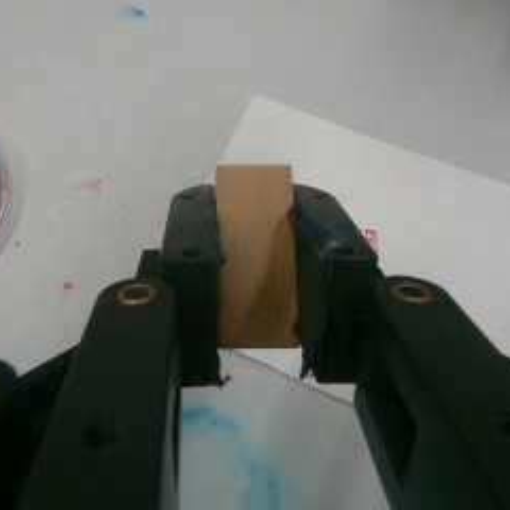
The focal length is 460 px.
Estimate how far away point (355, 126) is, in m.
0.19
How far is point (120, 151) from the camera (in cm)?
19.4
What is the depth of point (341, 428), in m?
0.15
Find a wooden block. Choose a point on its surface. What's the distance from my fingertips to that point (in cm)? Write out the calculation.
Where the fingertips would meet: pixel (245, 235), depth ≈ 10.8 cm
Wooden block: pixel (253, 188), depth ≈ 10.0 cm
Forward = object depth − fingertip depth = 10.0 − 10.8 = -0.8 cm
Right of the fingertips ≈ 0.1 cm
Down from the fingertips ≈ -1.0 cm
Distance = √(forward² + right² + down²) = √((-0.8)² + 0.1² + (-1.0)²) = 1.3 cm
